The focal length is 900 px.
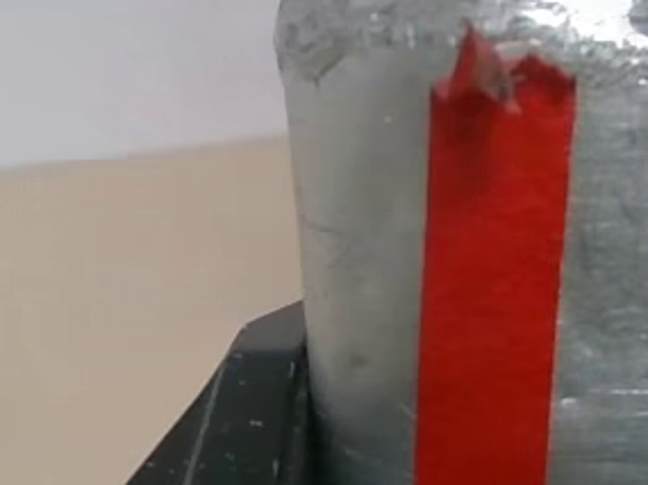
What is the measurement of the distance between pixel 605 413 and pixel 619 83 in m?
0.02

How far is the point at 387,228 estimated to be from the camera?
0.06m

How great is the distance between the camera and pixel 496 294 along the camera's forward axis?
0.194 feet

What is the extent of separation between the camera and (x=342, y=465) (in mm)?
70

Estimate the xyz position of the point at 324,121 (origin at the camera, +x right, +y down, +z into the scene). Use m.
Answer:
(0.000, -0.009, 0.066)

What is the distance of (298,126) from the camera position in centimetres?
7.0

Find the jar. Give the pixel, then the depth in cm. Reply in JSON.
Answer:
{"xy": [553, 176], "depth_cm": 5.8}

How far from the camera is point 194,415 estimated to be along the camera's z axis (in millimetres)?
72

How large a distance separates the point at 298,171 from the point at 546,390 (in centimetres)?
2.6

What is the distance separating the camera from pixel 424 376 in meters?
0.06

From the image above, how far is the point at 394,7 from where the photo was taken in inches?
2.39

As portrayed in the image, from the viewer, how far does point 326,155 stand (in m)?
0.07

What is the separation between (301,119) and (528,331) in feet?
0.08

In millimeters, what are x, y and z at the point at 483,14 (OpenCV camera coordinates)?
(10, -15, 58)
